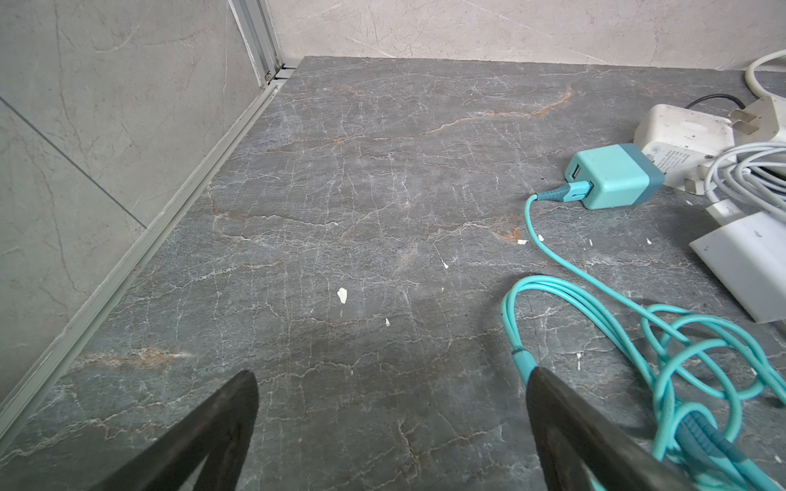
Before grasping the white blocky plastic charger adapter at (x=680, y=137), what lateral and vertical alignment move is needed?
Right: 219 millimetres; up: 55 millimetres.
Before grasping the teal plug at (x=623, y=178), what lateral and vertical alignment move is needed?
Right: 162 millimetres; up: 34 millimetres.
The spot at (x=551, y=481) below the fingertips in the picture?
Yes.
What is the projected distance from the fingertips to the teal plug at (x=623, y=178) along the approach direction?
Around 126 millimetres.
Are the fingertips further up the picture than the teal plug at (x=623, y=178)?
No.
